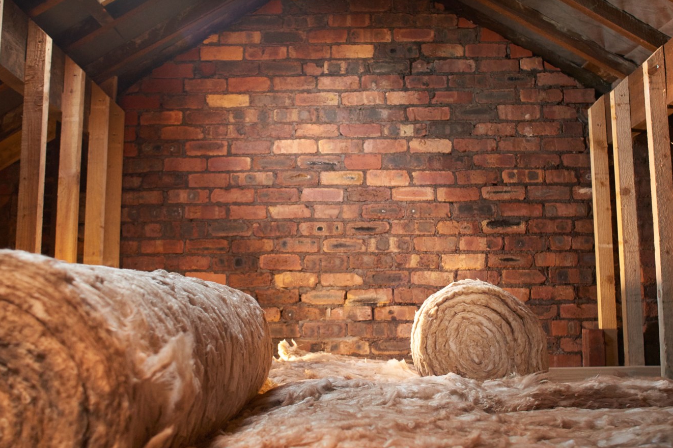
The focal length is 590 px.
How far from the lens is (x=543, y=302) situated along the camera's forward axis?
11.7 ft

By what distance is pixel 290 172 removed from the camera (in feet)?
12.1

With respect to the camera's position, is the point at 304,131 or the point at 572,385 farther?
the point at 304,131

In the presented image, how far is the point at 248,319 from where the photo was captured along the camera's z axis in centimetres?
181

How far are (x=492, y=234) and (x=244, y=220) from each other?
5.06 ft

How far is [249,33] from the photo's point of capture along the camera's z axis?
383 centimetres

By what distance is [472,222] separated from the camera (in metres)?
3.63

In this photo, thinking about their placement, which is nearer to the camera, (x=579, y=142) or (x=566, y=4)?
(x=566, y=4)

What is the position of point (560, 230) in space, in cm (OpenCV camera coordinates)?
(139, 4, 361)

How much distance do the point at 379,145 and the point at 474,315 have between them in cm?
163

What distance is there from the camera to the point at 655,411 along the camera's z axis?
1393 mm

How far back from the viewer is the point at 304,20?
383 centimetres

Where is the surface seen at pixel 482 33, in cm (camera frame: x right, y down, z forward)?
(96, -125, 378)

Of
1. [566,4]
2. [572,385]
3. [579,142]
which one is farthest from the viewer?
[579,142]

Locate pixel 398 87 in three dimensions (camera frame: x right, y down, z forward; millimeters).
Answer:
(399, -881, 3744)

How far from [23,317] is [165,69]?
321 cm

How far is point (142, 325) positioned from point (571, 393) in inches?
47.2

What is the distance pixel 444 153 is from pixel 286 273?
1244 mm

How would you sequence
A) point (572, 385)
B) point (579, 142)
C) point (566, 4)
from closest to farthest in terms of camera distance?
1. point (572, 385)
2. point (566, 4)
3. point (579, 142)

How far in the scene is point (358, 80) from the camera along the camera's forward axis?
12.3 feet

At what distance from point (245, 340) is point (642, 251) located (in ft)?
9.65

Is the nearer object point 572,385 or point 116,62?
point 572,385

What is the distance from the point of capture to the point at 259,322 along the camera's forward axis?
1951 millimetres
